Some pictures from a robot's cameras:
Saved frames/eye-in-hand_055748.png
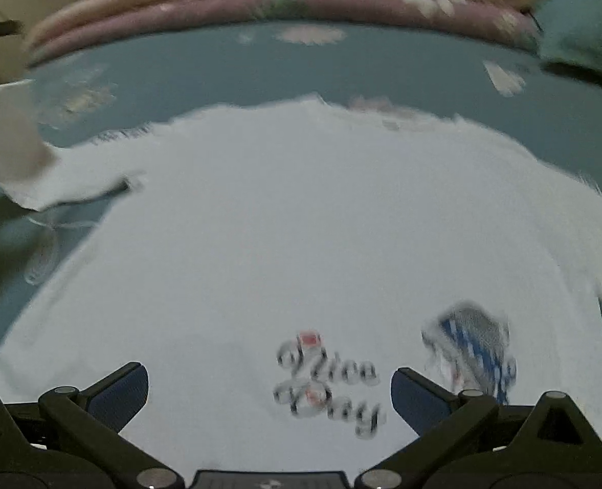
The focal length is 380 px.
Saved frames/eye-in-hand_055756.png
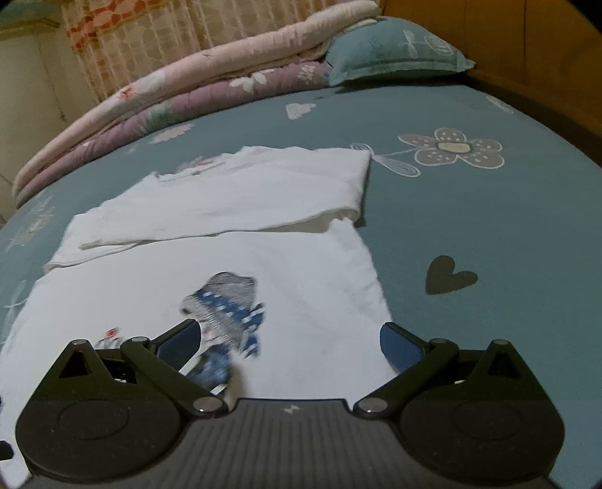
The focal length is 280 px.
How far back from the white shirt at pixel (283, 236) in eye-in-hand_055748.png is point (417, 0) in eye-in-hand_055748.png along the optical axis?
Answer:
approximately 40.4 cm
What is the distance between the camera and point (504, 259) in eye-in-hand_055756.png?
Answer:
approximately 17.6 cm
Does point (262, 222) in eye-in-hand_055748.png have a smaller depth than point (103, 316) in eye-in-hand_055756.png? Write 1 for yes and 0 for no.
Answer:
0
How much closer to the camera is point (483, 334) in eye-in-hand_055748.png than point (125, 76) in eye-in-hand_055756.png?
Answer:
154.9 cm
